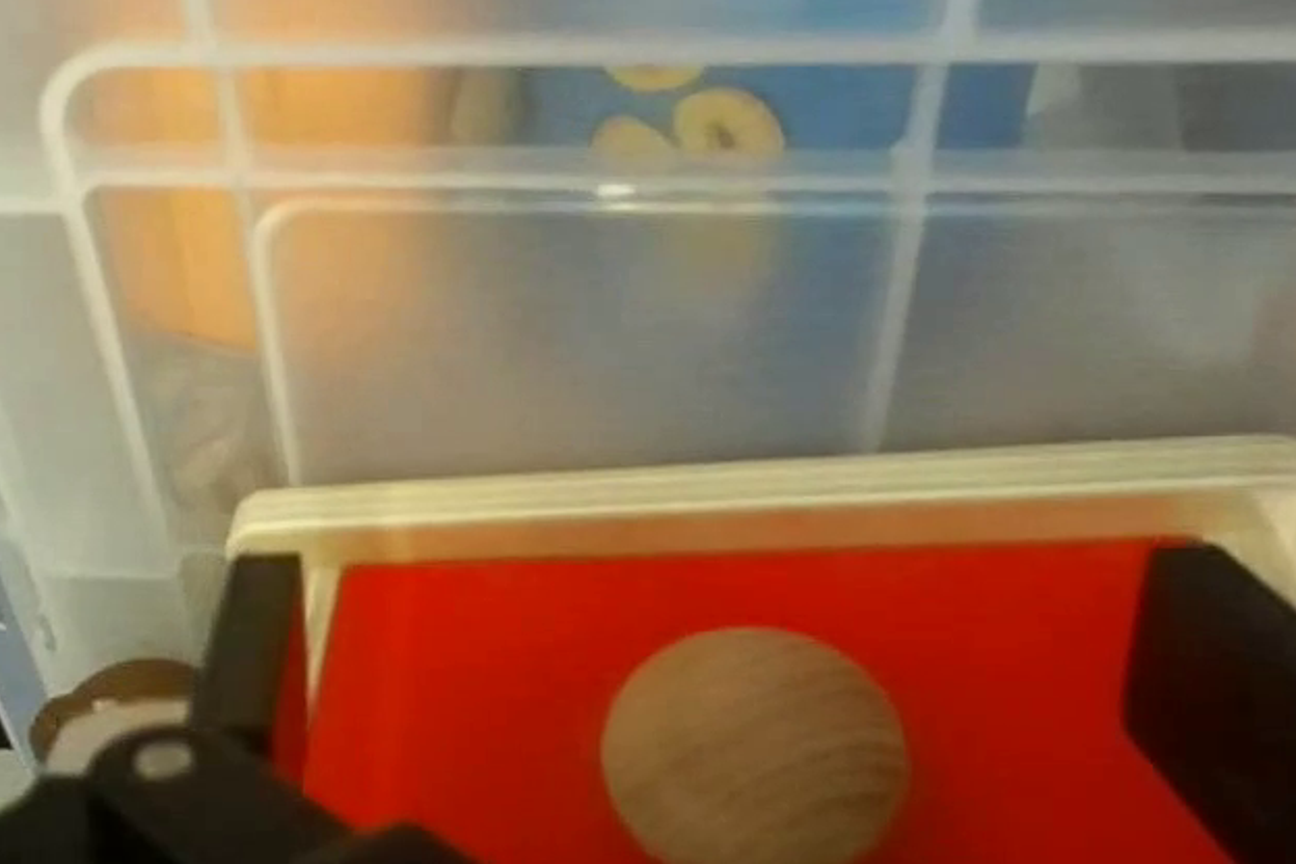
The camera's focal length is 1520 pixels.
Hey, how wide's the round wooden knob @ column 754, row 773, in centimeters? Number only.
3.6
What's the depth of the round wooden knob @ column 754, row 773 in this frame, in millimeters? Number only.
189
